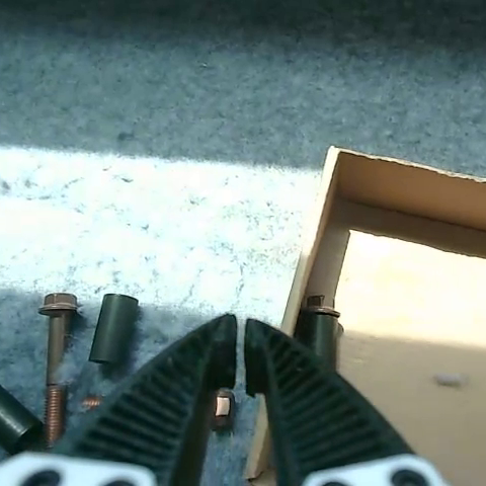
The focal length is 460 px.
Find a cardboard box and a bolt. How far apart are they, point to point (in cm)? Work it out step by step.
Cardboard box: at (453, 272), depth ≈ 25.1 cm
Bolt: at (61, 306), depth ≈ 23.1 cm
Gap across the image ≈ 20.6 cm
Depth gap = 25.1 − 23.1 = 2.0 cm
Straight-line distance = √(gap across the image² + depth gap²) = √(20.6² + 2.0²) = 20.7 cm
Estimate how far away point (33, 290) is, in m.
0.250
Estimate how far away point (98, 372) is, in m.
0.234
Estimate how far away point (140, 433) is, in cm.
8.3
